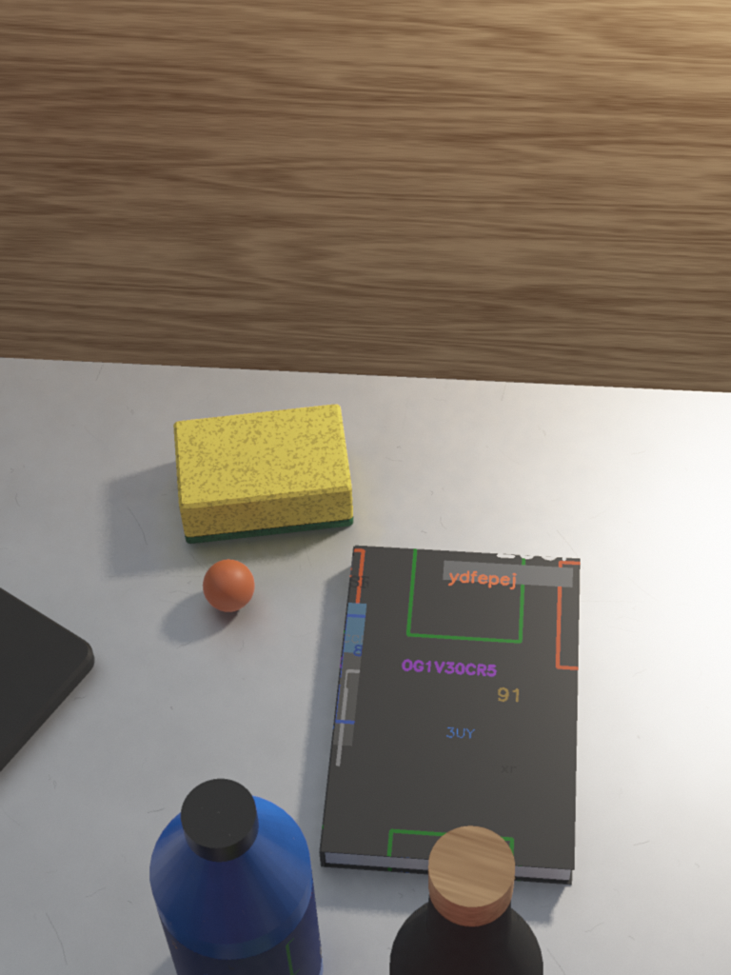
Camera distance of the sponge located at [263, 473]? Around 95.2cm.
Tell me the distance from the camera to the ball located at [228, 586]. Around 92.2cm.
Which one is less deep in the scene, the point at [450, 292] or the point at [578, 600]? The point at [578, 600].
Depth comparison between the point at [151, 828] and the bottle located at [235, 886]: which is farther? The point at [151, 828].
